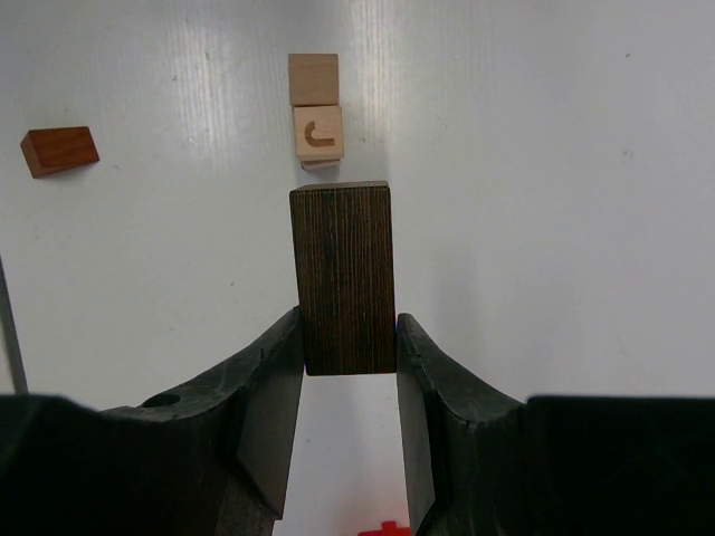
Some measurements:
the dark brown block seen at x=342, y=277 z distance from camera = 134 millimeters
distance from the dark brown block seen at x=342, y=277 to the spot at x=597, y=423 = 104 millimeters
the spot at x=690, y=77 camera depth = 376 millimeters
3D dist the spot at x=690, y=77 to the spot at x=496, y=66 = 172 millimeters
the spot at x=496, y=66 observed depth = 368 millimeters
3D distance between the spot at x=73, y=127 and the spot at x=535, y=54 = 388 millimeters
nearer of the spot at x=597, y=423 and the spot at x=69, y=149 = the spot at x=597, y=423
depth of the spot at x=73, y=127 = 353 millimeters
